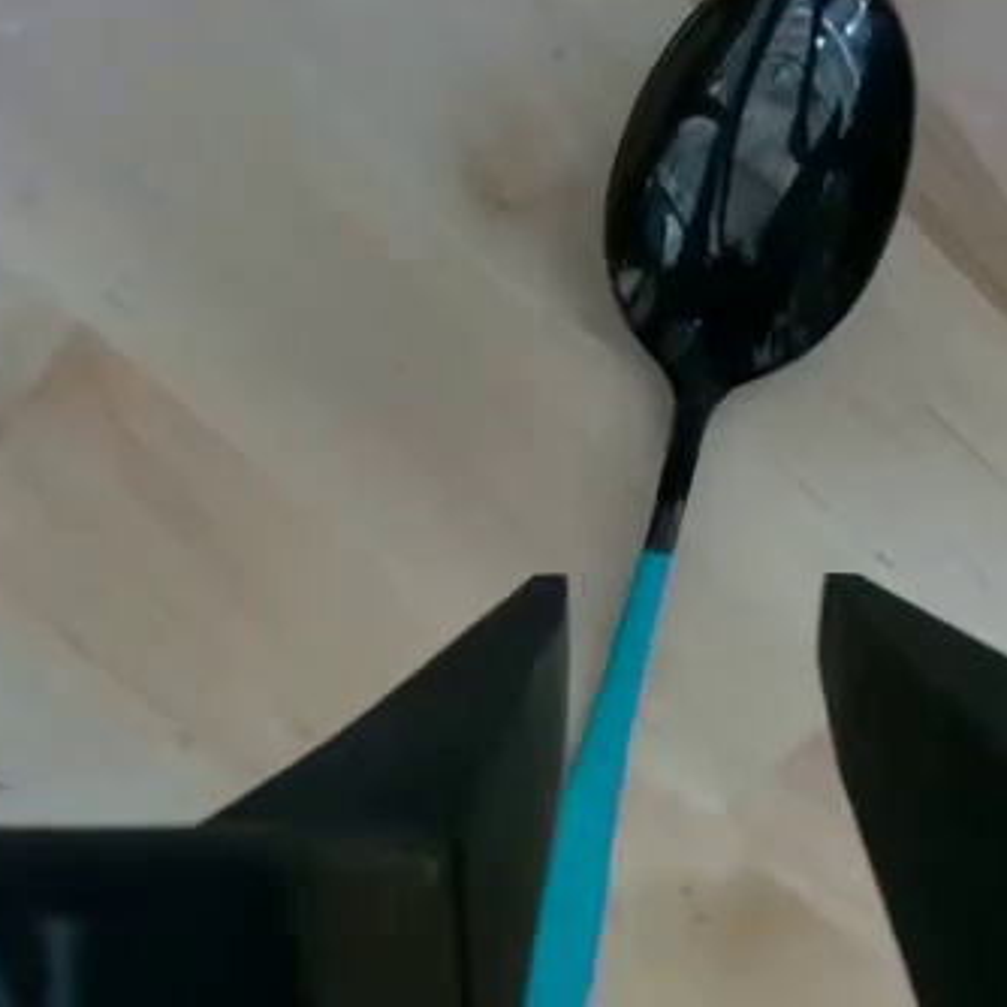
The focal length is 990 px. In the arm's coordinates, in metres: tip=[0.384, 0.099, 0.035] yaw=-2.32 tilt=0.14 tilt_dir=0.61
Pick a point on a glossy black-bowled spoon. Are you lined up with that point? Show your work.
Glossy black-bowled spoon: pixel (767, 134)
Going straight down, the gripper lands at: (732, 504)
Gap right in the picture ≈ 0.003 m
Gap up in the picture ≈ 0.052 m
Picture right, in the arm's axes = (cos(yaw), sin(yaw)) = (cos(-2.32), sin(-2.32)) = (-0.681, -0.732)
Picture up, in the arm's axes = (-sin(yaw), cos(yaw)) = (0.732, -0.681)
Move = gap right * picture right + gap up * picture up = 0.003 * (-0.681, -0.732) + 0.052 * (0.732, -0.681) = (0.036, -0.038) m
Goal = tip + move = (0.384, 0.099) + (0.036, -0.038) = (0.420, 0.061) m
Length of the move = sqrt(0.036^2 + (-0.038)^2) = 0.052 m
Lined up (within 0.02 m)? 0.052 >= 0.02, so no
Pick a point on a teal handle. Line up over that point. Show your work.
Teal handle: pixel (592, 791)
Going straight down, the gripper lands at: (732, 504)
Gap right in the picture ≈ -0.021 m
Gap up in the picture ≈ -0.049 m
Picture right, in the arm's axes = (cos(yaw), sin(yaw)) = (cos(-2.32), sin(-2.32)) = (-0.681, -0.732)
Picture up, in the arm's axes = (-sin(yaw), cos(yaw)) = (0.732, -0.681)
Move = gap right * picture right + gap up * picture up = -0.021 * (-0.681, -0.732) + (-0.049) * (0.732, -0.681) = (-0.022, 0.049) m
Goal = tip + move = (0.384, 0.099) + (-0.022, 0.049) = (0.362, 0.148) m
Length of the move = sqrt((-0.022)^2 + 0.049^2) = 0.054 m
Lined up before moving (within 0.02 m)? 0.054 >= 0.02, so no
